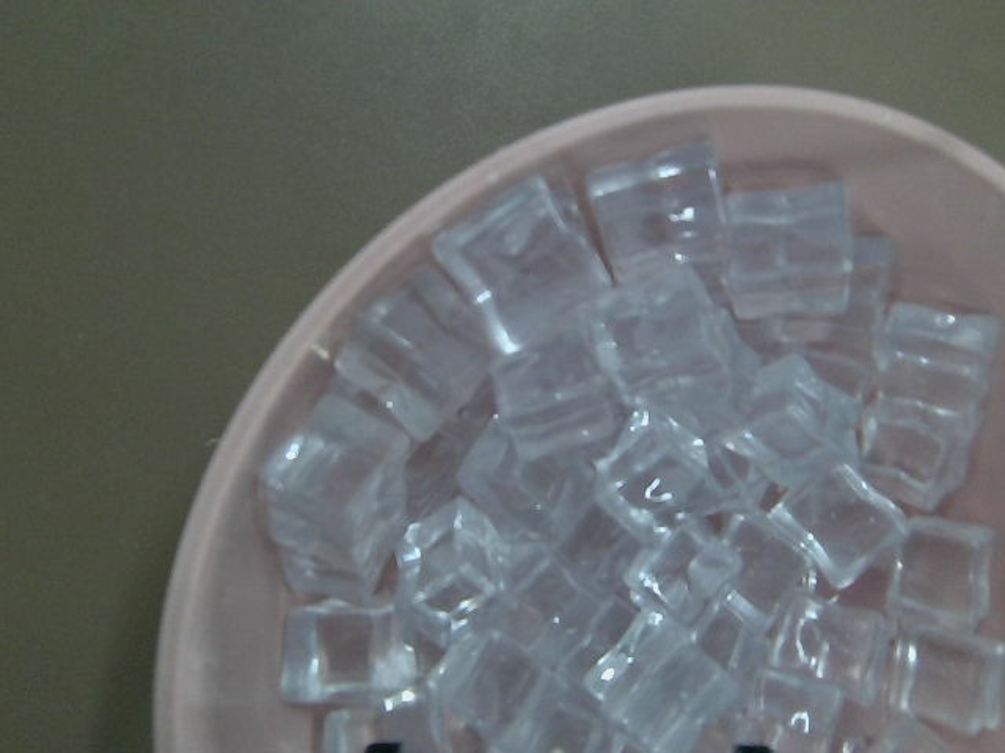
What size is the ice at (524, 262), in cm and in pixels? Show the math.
Real size ~ 3.3 cm
Opposite edges: (469, 299), (581, 224)
Size in pixels = sqrt((581 - 469)**2 + (299 - 224)**2) = 135 px
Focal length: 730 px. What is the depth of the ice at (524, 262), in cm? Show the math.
Depth = focal length * real size / size in pixels = 730 * 3.3 / 135 = 17.8 cm
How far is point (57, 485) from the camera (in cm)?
18.6
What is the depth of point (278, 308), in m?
0.198
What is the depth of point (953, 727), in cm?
17.6
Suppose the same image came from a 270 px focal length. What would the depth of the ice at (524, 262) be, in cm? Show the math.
Depth = focal length * real size / size in pixels = 270 * 3.3 / 135 = 6.6 cm
